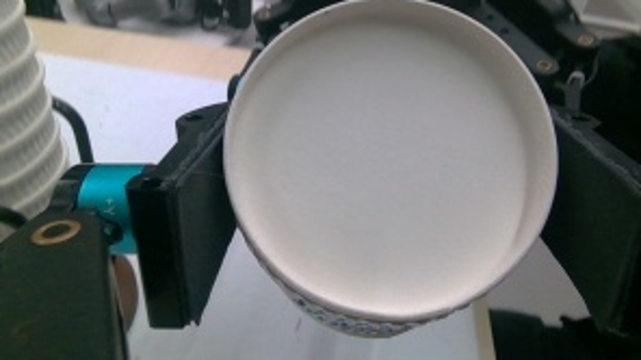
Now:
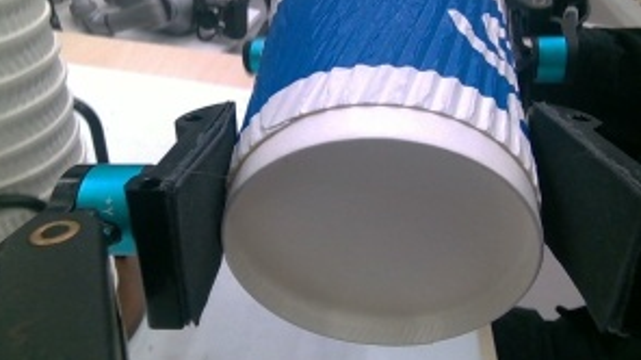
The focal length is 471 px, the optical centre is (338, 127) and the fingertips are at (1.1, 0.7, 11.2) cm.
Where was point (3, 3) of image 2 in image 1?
out of view
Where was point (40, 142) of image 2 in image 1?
[13, 149]
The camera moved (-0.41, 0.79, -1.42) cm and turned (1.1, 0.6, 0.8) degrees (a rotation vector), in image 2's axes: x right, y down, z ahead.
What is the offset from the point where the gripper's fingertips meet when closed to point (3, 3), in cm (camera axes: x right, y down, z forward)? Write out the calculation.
Match in image 1: out of view, so can't triangulate
Estimated depth: about 16.6 cm
Right of the camera: about -12.0 cm
Down from the camera: about -4.4 cm
Offset = (right, down, depth) - fingertips = (-12.0, -4.4, 16.6) - (1.1, 0.7, 11.2) = (-13.1, -5.1, 5.4) cm
Would the fingertips close on that exact spot? no
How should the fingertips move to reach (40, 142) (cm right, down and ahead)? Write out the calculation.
Match in image 1: (13, 149)
Lens distortion: small
Without the rotation = (13, 149) rotated by (-1.1, -0.6, -0.8) degrees = (6, 163)
Disparity in x = 6 - 40 = -34 px
Pixels from centre = 6 - 338 = -332 px
Depth = (focal length * move right - pixels from centre * move ahead) / disparity = (471 * (-0.41) - (-332) * (-1.42)) / (-34) = (-193.11 - 471.44) / (-34) = -664.55 / (-34) = 19.5 cm
Right of the camera: about -12.5 cm
Down from the camera: about 0.6 cm
Offset = (right, down, depth) - fingertips = (-12.5, 0.6, 19.5) - (1.1, 0.7, 11.2) = (-13.6, -0.1, 8.3) cm
Would the fingertips close on that exact spot? no
